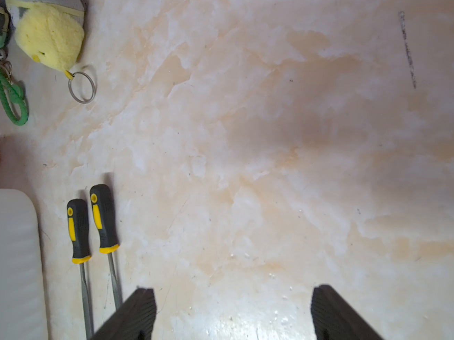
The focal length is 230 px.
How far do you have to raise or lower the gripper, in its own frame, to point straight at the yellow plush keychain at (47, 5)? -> up 4.8 inches
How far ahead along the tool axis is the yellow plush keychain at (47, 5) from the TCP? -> approximately 7.1 inches
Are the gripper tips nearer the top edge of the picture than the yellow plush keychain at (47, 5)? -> no
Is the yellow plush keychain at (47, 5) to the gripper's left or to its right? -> left
